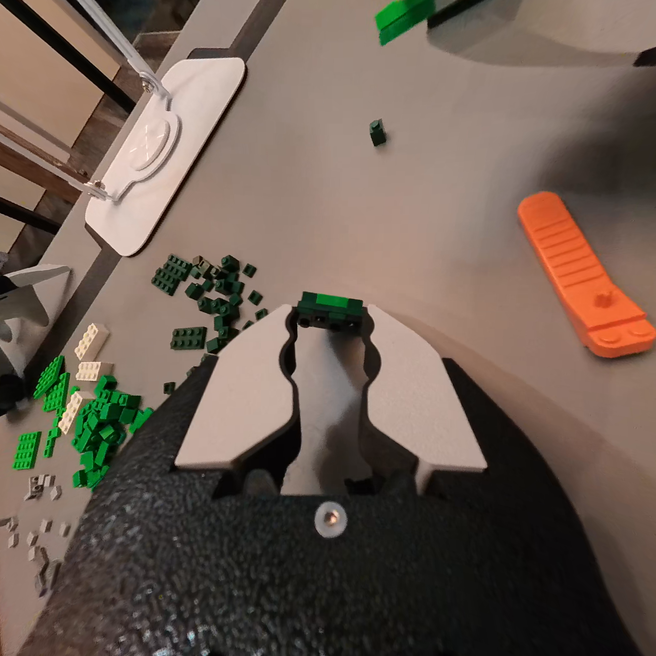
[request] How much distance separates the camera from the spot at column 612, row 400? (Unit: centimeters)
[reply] It's about 9.9 centimeters away.
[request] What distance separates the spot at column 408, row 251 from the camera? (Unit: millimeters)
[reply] Looks like 148 millimeters.
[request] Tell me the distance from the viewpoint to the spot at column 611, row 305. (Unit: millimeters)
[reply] The camera is 98 millimeters from the spot at column 611, row 305.
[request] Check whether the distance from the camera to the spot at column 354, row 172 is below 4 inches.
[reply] no
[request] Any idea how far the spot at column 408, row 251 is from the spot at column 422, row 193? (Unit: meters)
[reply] Somewhere around 0.035 meters.
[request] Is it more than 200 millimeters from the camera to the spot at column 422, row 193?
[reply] no
